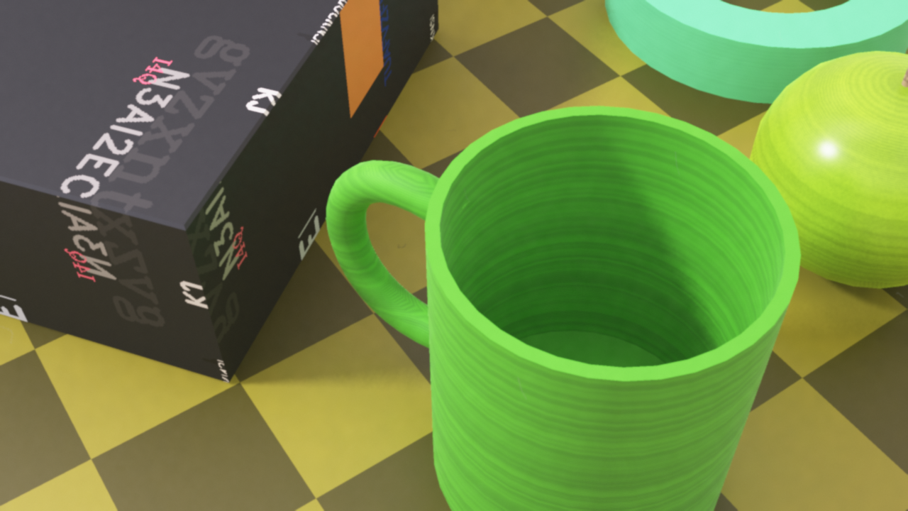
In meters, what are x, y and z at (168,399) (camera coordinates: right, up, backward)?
(-0.078, -0.039, -0.290)

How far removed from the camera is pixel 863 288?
0.315m

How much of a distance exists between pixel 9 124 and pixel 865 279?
0.752 ft

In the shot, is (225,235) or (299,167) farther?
(299,167)

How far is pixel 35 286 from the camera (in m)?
0.290

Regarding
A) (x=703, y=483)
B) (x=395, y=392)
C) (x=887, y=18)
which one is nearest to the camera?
(x=703, y=483)

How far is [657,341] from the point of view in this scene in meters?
0.289

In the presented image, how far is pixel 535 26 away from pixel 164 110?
0.171 metres

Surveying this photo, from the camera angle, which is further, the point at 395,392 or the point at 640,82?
the point at 640,82

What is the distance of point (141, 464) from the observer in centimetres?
27.7

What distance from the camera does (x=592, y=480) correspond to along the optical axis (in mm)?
219

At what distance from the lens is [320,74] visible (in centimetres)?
30.0

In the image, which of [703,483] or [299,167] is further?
[299,167]

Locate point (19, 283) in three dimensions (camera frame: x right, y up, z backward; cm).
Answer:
(-11.9, -0.8, -29.2)

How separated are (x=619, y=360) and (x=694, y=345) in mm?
24

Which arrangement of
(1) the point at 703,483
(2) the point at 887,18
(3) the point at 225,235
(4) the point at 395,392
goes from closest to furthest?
(1) the point at 703,483
(3) the point at 225,235
(4) the point at 395,392
(2) the point at 887,18

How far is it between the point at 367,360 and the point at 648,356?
78 mm

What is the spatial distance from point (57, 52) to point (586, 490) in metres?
0.184

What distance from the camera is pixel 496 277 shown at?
0.271 metres

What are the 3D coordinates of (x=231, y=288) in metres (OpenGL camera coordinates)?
(-0.058, -0.009, -0.279)

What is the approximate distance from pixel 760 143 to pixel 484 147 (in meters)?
0.105

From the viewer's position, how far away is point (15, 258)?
283 millimetres

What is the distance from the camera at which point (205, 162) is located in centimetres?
26.1
